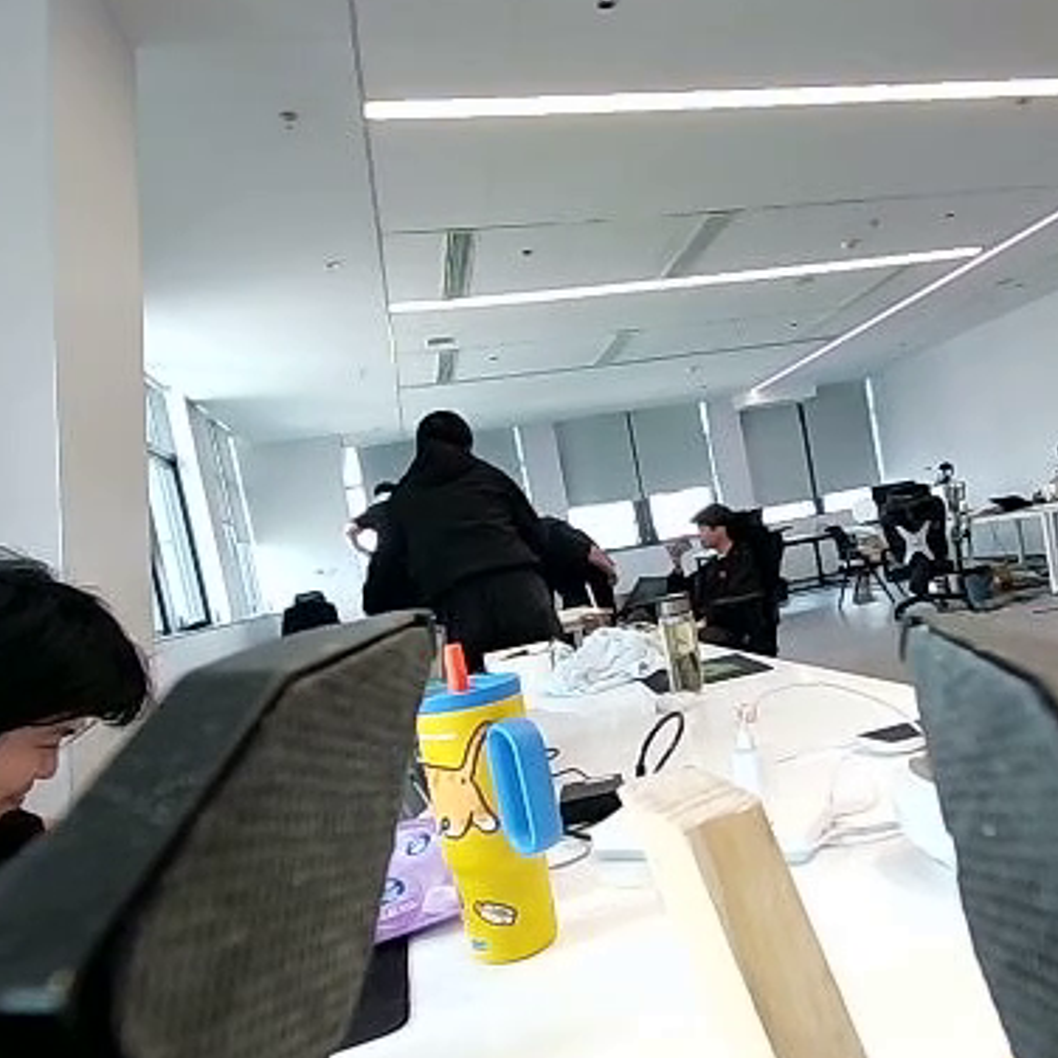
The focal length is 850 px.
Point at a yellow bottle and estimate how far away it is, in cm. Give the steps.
Position in the image: (485, 761)
Opposite edges: (465, 679), (530, 956)
Apparent span = sqrt((530 - 465)**2 + (956 - 679)**2) = 285 px
Physical span ~ 21.3 cm
Distance from the camera = focal length * physical span / apparent span = 850 * 21.3 / 285 = 63.5 cm
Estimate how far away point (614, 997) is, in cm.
55.3
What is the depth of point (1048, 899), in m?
0.07
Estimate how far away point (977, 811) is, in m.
0.08
